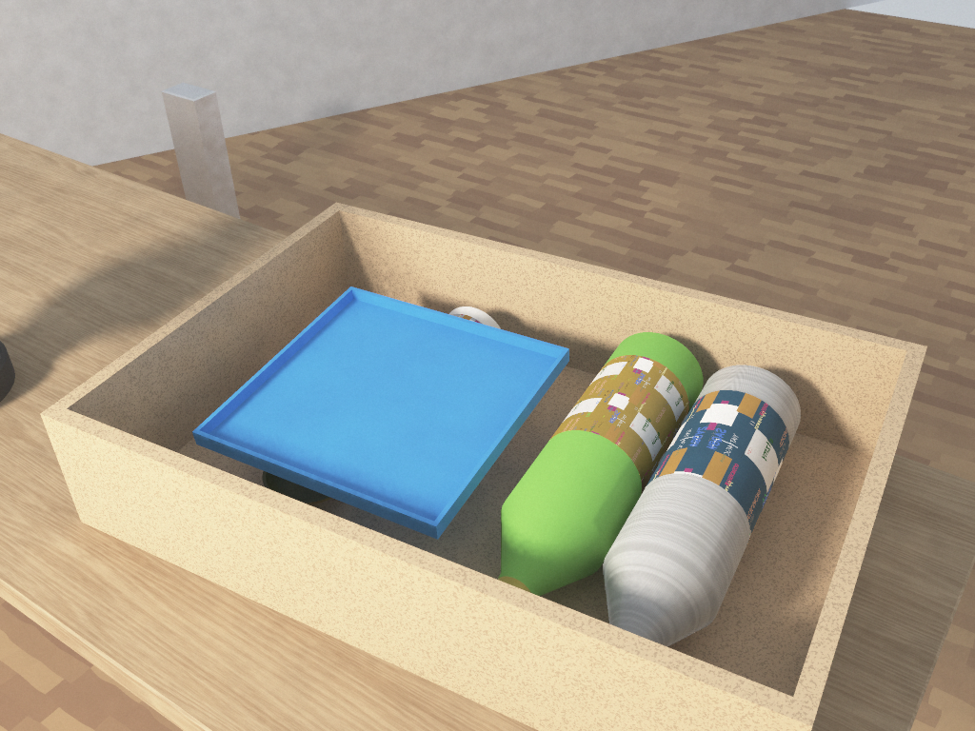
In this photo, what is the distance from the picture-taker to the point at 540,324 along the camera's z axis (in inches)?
38.82

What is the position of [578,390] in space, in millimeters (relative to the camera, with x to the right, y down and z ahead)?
(90, 25, 967)

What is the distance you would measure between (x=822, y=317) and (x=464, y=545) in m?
2.078

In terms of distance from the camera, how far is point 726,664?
2.315 ft

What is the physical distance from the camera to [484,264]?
3.211 ft

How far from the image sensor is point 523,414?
81.3 cm

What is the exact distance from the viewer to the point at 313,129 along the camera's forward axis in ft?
12.296

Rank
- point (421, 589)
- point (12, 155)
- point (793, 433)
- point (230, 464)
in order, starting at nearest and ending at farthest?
point (421, 589)
point (793, 433)
point (230, 464)
point (12, 155)

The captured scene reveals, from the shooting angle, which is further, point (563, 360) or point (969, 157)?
point (969, 157)

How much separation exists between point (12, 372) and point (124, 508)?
304 millimetres

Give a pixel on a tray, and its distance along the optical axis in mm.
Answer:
(387, 407), 839 mm

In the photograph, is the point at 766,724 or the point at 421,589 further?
the point at 421,589

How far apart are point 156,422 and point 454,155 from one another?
2.787m

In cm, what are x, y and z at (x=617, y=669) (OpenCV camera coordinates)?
(7.8, 18.3, 59.0)

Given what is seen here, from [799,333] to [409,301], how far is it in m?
0.413

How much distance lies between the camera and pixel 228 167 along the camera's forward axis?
2772 millimetres

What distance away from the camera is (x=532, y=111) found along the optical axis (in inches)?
151.33

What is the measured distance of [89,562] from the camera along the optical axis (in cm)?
80.3
